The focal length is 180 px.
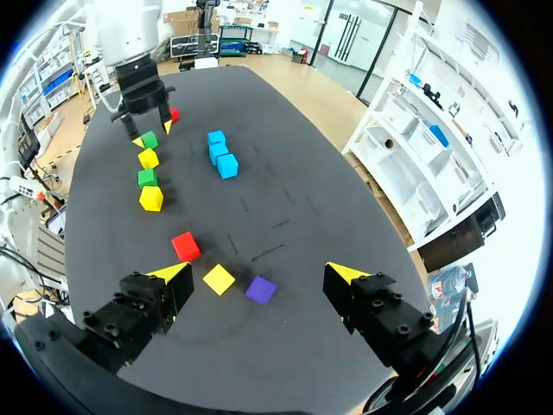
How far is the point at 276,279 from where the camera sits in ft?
0.834

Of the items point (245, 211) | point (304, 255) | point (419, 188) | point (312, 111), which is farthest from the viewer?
point (312, 111)

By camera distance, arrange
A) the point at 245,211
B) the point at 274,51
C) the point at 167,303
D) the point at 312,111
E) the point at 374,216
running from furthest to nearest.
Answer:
the point at 274,51 > the point at 312,111 > the point at 374,216 > the point at 245,211 > the point at 167,303

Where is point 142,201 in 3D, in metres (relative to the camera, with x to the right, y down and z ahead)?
(-0.196, 0.000, 0.243)

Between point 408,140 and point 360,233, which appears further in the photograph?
point 408,140

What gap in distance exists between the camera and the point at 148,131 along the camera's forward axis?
0.365 metres

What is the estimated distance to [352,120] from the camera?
6.750ft

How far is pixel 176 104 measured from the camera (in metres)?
0.442

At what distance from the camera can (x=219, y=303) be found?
22.1cm

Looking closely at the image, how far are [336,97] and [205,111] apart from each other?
2.716 meters

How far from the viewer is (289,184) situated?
351mm

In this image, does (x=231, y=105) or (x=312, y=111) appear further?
(x=312, y=111)

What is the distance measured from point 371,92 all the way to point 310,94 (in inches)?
59.73

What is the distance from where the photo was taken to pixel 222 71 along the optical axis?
0.616 meters

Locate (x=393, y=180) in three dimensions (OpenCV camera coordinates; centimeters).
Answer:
(112.7, -19.1, 131.6)

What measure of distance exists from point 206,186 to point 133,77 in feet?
0.770

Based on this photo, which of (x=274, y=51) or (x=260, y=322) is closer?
(x=260, y=322)

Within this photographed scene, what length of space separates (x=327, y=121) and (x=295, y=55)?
2591 mm

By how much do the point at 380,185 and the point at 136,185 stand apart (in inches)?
63.27

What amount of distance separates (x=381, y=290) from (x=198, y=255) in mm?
233

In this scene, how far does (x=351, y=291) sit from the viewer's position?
0.073 meters

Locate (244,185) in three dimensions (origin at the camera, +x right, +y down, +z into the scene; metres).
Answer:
(-0.037, -0.030, 0.331)

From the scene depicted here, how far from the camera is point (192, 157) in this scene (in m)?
0.344
